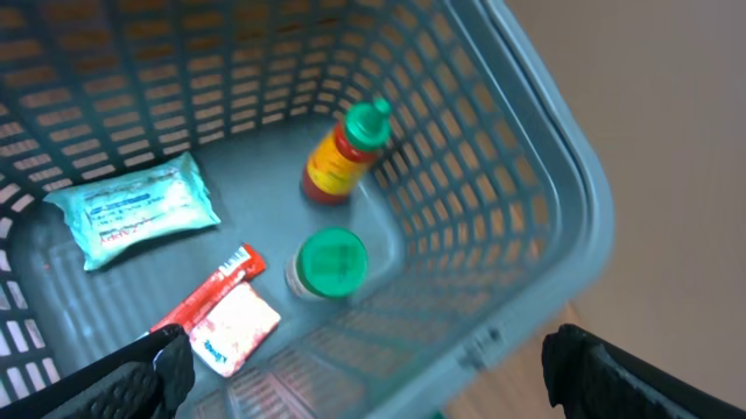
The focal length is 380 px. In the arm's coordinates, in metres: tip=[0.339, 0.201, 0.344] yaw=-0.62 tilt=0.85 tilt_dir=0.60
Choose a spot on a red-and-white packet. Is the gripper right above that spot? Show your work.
Red-and-white packet: pixel (245, 265)
Going straight down, the gripper lands at: (256, 337)
Error right in the picture ≈ -0.018 m
Error up in the picture ≈ 0.070 m
Picture right, in the arm's axes = (cos(yaw), sin(yaw)) = (cos(-0.62), sin(-0.62)) = (0.814, -0.581)
Picture up, in the arm's axes = (-sin(yaw), cos(yaw)) = (0.581, 0.814)
Move = error right · picture right + error up · picture up = -0.018 · (0.814, -0.581) + 0.070 · (0.581, 0.814) = (0.026, 0.067) m
Target = tip + move = (0.339, 0.201) + (0.026, 0.067) = (0.365, 0.268) m
Length of the move = √(0.026² + 0.067²) = 0.072 m
Lined up (within 0.02 m)? 0.072 ≥ 0.02, so no
